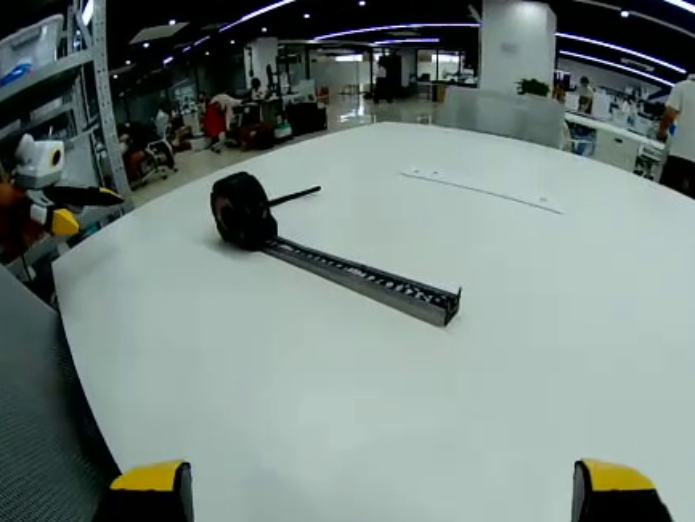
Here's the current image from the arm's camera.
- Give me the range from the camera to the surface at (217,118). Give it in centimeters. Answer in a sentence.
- Looking through the camera, the surface at (217,118) is about 441 cm away.
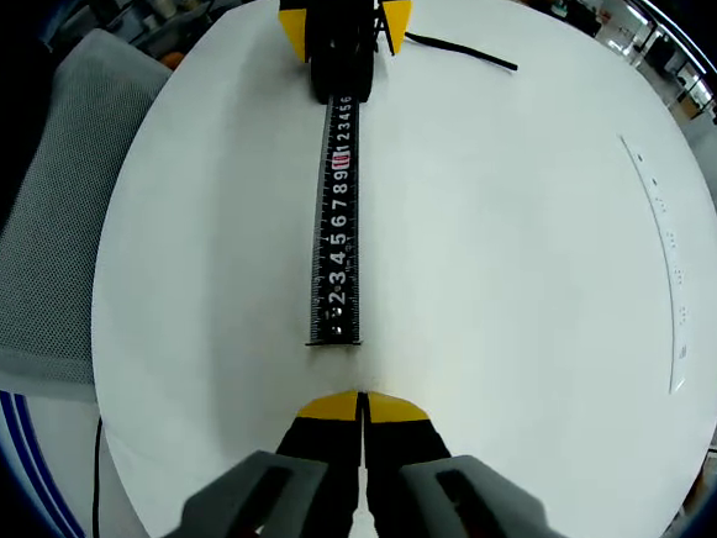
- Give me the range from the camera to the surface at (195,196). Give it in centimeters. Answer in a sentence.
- Looking through the camera, the surface at (195,196) is about 18 cm away.
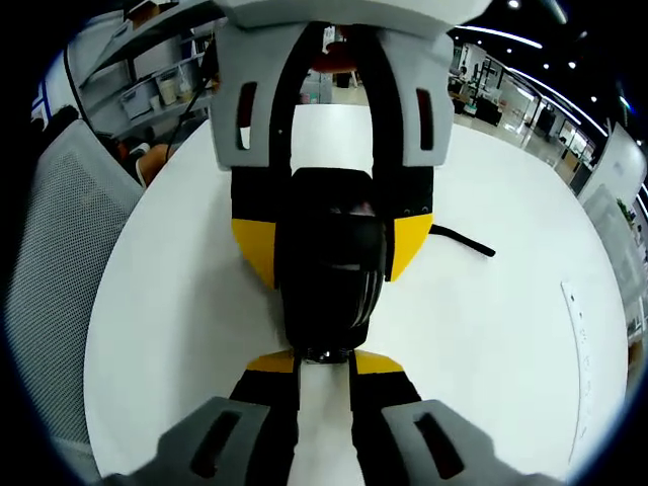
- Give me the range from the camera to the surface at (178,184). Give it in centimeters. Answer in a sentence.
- Looking through the camera, the surface at (178,184) is about 22 cm away.
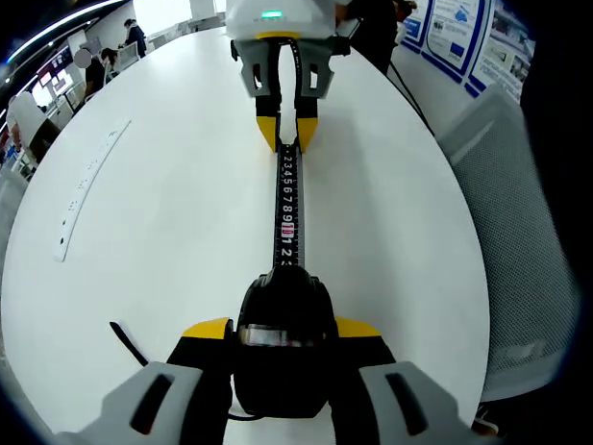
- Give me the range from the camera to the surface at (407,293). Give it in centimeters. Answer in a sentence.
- Looking through the camera, the surface at (407,293) is about 16 cm away.
